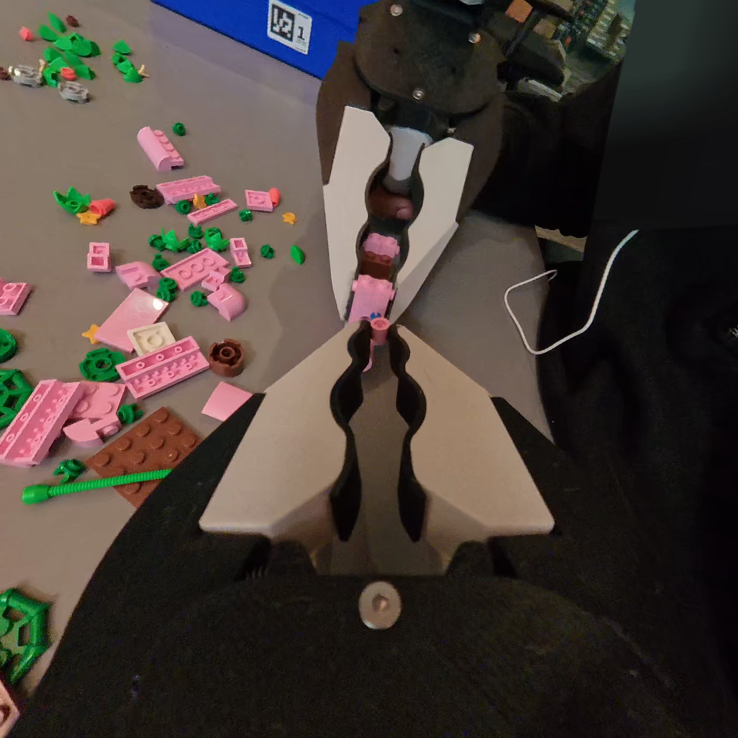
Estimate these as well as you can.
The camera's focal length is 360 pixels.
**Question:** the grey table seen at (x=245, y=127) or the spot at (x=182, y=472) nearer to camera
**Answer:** spot at (x=182, y=472)

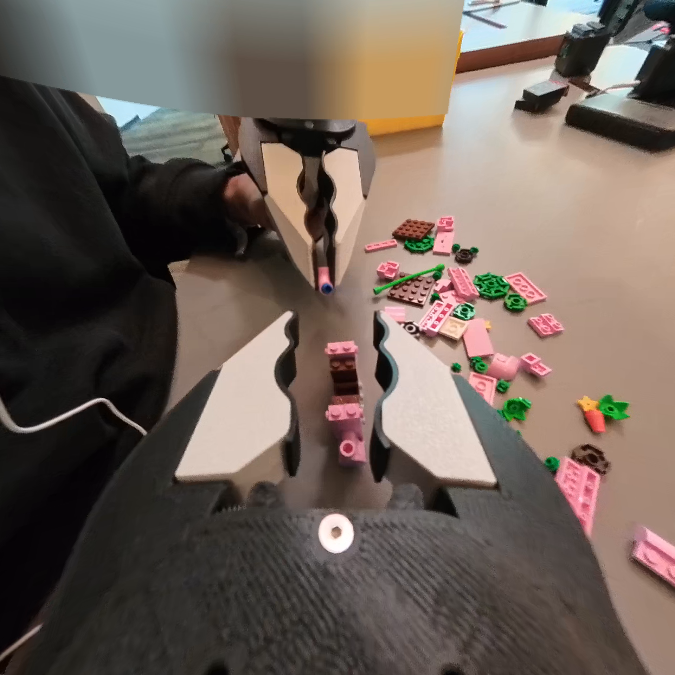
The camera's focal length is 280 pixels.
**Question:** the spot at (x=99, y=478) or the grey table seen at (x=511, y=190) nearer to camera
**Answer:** spot at (x=99, y=478)

